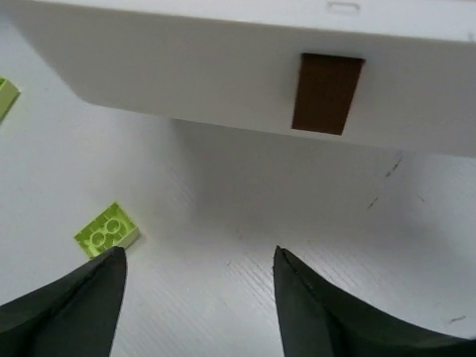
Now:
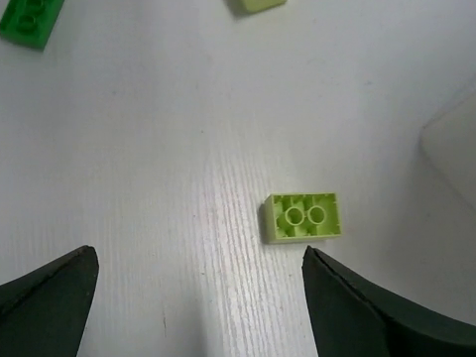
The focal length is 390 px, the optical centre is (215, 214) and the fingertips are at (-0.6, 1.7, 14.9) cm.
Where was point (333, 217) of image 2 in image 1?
[125, 218]
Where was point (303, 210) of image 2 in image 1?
[102, 230]
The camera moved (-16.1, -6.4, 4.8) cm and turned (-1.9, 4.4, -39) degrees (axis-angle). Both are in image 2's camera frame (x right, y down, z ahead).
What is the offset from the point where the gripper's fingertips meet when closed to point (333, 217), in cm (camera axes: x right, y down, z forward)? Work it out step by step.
Match in image 1: (125, 218)
Lens distortion: small
Corrected for the turn = (125, 218) rotated by (1.9, -4.4, 39) degrees = (117, 137)
Parallax in x = 117 − 333 = -216 px
Pixels from centre = 117 − 215 = -98 px
Depth = (focal length × move right − pixels from centre × move ahead) ÷ parallax = (390 × (-16.1) − (-98) × 4.8) ÷ (-216) = (-6279 − (-470.4)) ÷ (-216) = -5808.6 ÷ (-216) = 26.9 cm
Right of the camera = (x − centre x) × depth ÷ focal length = (333 − 215) × 26.9 ÷ 390 = 8.1 cm
Down from the camera = (y − centre y) × depth ÷ focal length = (217 − 214) × 26.9 ÷ 390 = 0.2 cm
Offset = (right, down, depth) − fingertips = (8.1, 0.2, 26.9) − (-0.6, 1.7, 14.9) = (8.7, -1.5, 12.0) cm
If I closed now, would that point be between the fingertips? no
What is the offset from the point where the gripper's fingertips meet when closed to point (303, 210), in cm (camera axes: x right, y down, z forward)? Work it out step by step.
Match in image 1: (102, 230)
Lens distortion: small
Corrected for the turn = (102, 230) rotated by (1.9, -4.4, 39) degrees = (91, 132)
Parallax in x = 91 − 303 = -212 px
Pixels from centre = 91 − 215 = -124 px
Depth = (focal length × move right − pixels from centre × move ahead) ÷ parallax = (390 × (-16.1) − (-124) × 4.8) ÷ (-212) = (-6279 − (-595.2)) ÷ (-212) = -5683.8 ÷ (-212) = 26.8 cm
Right of the camera = (x − centre x) × depth ÷ focal length = (303 − 215) × 26.8 ÷ 390 = 6.0 cm
Down from the camera = (y − centre y) × depth ÷ focal length = (210 − 214) × 26.8 ÷ 390 = -0.3 cm
Offset = (right, down, depth) − fingertips = (6.0, -0.3, 26.8) − (-0.6, 1.7, 14.9) = (6.6, -2.0, 11.9) cm
If I closed now, would that point be between the fingertips? no
